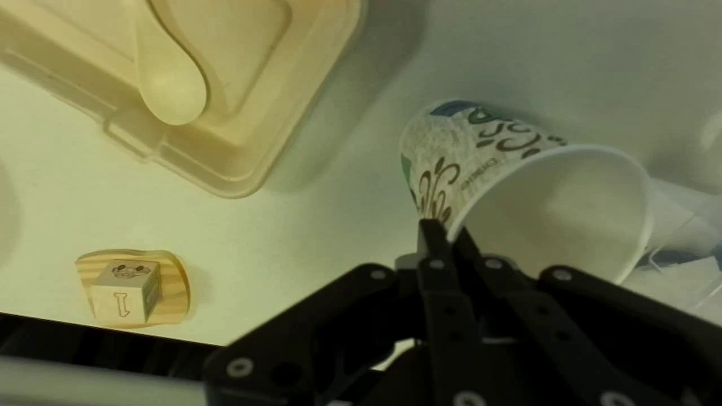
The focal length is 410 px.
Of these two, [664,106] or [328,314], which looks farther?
[664,106]

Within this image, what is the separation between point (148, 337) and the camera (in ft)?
1.133

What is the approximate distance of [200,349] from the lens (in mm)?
352

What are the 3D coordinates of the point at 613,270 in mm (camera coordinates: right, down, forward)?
(106, 28, 176)

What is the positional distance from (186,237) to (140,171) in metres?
0.053

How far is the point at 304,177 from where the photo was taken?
276mm

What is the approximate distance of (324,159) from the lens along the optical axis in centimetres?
27.2

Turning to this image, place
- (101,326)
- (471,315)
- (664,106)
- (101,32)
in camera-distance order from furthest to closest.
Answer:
(101,326) > (664,106) > (101,32) > (471,315)

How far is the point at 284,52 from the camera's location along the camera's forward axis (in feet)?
0.781

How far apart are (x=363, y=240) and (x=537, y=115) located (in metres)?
0.144

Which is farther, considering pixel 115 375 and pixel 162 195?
pixel 115 375

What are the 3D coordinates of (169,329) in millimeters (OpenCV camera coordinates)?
(-152, 98, 325)

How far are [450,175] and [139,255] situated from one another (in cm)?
23.4

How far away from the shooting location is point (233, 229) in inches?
11.40

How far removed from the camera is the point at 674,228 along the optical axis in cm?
30.7

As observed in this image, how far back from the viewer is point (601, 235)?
0.183 m

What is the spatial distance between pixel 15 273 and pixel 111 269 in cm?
7.4

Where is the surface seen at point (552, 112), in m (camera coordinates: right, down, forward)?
(0.123, -0.059, 0.268)

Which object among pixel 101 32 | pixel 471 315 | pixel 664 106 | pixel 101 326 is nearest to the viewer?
pixel 471 315

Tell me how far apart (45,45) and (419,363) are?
26.0cm

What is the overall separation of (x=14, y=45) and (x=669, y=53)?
374 millimetres

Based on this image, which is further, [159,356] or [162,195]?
[159,356]

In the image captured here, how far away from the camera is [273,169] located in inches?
10.73
